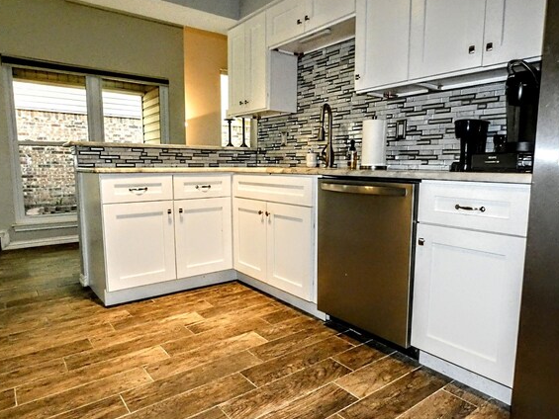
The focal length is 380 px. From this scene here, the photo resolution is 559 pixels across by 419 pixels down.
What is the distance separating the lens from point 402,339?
69.3 inches

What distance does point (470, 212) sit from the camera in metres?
1.49

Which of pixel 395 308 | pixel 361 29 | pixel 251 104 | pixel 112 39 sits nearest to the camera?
pixel 395 308

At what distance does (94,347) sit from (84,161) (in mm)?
1450

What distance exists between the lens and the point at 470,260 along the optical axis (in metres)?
1.50

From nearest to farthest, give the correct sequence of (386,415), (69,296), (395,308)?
(386,415), (395,308), (69,296)

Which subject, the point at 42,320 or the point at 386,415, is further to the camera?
the point at 42,320

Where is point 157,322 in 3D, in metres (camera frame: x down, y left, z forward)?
(0.67, 0.72, 2.26)

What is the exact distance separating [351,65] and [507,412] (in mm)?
2157

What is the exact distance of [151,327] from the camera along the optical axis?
2.20 meters

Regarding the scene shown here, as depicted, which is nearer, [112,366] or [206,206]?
[112,366]

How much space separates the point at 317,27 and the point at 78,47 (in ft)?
10.7

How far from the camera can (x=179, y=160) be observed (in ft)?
10.5

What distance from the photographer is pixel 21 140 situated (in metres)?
4.33

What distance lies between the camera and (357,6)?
7.25 ft

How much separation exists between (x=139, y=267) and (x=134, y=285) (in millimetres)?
122

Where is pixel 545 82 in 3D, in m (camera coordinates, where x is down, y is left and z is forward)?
(-0.39, -0.81, 1.15)

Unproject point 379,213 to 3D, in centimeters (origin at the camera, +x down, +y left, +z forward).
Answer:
(2, -48, 181)

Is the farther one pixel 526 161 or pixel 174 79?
pixel 174 79

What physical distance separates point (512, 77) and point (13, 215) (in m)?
4.77

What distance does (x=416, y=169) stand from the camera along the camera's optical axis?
7.44ft

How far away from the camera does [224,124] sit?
5621 mm

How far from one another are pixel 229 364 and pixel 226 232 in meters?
1.27
